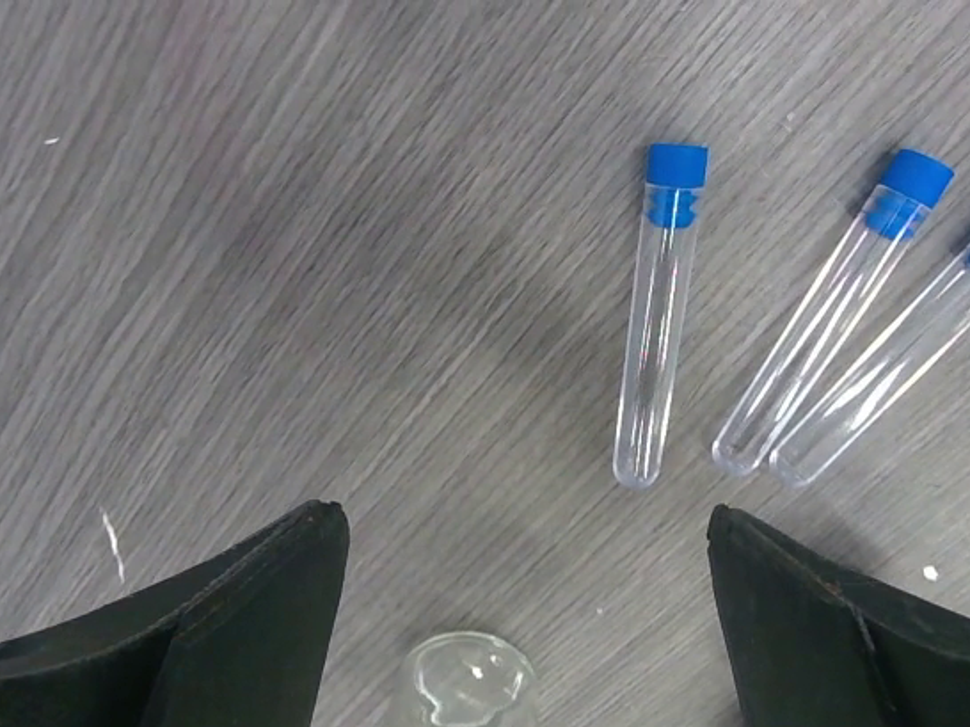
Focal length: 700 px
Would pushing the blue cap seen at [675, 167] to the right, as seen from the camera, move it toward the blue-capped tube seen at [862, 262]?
Yes.
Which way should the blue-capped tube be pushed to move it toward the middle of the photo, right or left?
Left.
